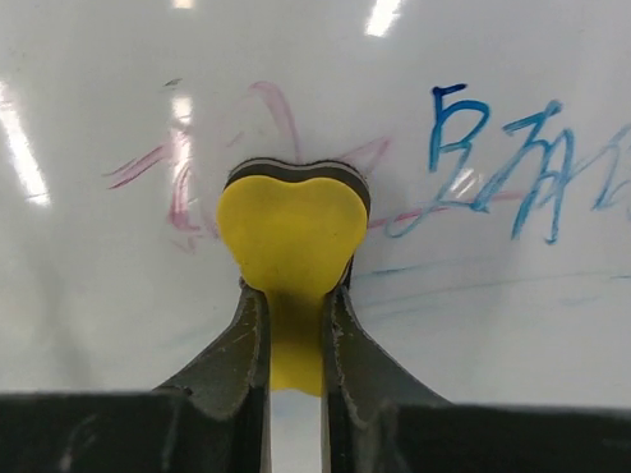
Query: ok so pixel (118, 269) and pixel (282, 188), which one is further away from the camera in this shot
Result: Pixel (118, 269).
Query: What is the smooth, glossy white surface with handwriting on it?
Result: A whiteboard
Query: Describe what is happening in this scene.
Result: A gripper with dark fingers is holding an eraser against a glossy whiteboard. Partly wiped marker strokes surround it, with more writing still visible at the upper right. Bright reflections of lights shine on the board.
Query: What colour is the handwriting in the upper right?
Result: Blue
